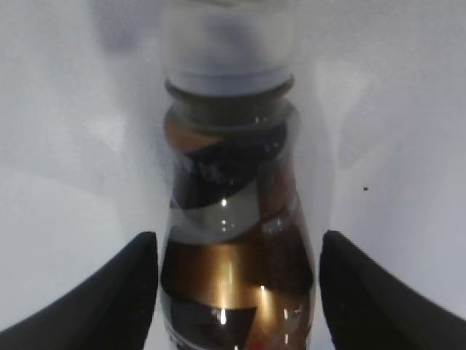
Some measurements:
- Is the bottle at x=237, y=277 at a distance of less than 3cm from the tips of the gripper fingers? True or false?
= true
